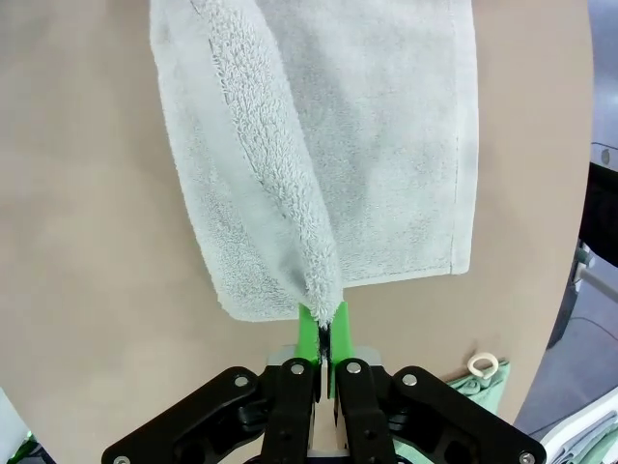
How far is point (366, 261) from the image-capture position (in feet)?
0.782

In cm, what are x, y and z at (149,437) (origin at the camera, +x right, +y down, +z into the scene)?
(-4.2, 5.1, 7.5)

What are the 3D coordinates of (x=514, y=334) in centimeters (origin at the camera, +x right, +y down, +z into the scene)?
(19.9, 9.2, 29.5)

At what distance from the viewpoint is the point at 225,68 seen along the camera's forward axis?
0.121 m

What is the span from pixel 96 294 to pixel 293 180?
7.22 inches

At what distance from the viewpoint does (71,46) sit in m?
0.158

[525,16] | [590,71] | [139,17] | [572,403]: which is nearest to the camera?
[139,17]

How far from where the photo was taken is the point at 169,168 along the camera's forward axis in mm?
197

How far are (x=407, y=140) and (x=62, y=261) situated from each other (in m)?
0.251

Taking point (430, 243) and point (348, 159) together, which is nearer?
point (348, 159)

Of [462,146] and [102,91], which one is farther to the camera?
[462,146]

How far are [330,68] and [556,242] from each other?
245 millimetres

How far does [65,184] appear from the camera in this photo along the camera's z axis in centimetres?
18.9

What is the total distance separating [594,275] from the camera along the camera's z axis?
4.357 feet

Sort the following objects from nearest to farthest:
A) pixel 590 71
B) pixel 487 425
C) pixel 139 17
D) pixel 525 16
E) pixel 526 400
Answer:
pixel 487 425
pixel 139 17
pixel 525 16
pixel 590 71
pixel 526 400

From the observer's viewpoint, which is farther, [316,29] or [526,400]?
[526,400]

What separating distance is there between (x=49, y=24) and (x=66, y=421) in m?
0.355

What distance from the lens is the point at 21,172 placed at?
0.180 metres

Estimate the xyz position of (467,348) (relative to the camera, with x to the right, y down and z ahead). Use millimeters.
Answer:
(143, 98, 288)

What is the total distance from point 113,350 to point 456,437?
25.3cm

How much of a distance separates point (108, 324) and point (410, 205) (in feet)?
0.772

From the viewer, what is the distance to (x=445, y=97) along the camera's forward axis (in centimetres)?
20.3

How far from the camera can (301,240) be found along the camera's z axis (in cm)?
13.3
